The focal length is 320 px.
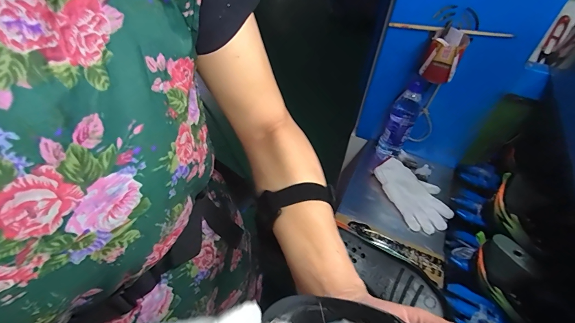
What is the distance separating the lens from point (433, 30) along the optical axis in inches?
25.84

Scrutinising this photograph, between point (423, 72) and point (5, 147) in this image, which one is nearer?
point (5, 147)

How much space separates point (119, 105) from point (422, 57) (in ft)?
2.20

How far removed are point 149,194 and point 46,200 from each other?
0.199 feet

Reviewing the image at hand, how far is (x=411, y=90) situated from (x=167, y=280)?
24.36 inches

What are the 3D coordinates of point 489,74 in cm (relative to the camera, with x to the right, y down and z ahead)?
(44.7, -19.3, 71.3)

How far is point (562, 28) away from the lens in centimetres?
60.0

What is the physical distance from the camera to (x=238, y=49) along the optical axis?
0.28m

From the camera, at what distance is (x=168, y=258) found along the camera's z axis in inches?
13.20

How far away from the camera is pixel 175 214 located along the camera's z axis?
0.26m

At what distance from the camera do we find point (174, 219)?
0.866 ft

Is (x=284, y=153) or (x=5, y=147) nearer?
(x=5, y=147)

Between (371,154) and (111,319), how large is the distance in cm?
72.8

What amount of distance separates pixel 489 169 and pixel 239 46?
34.51 inches

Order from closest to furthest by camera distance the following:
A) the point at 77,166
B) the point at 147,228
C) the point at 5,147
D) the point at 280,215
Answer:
the point at 5,147 → the point at 77,166 → the point at 147,228 → the point at 280,215

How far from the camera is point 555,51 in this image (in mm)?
626

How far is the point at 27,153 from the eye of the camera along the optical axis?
0.491ft

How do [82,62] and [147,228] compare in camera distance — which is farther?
[147,228]

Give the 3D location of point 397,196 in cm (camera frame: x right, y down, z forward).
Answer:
(25.7, 8.1, 75.3)

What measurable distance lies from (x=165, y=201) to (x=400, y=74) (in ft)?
2.22

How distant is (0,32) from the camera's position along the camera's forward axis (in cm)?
13.1

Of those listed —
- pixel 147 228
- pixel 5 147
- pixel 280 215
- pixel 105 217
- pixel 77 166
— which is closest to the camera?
pixel 5 147

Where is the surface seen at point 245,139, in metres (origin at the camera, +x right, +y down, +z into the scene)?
(-0.049, -0.026, 0.378)
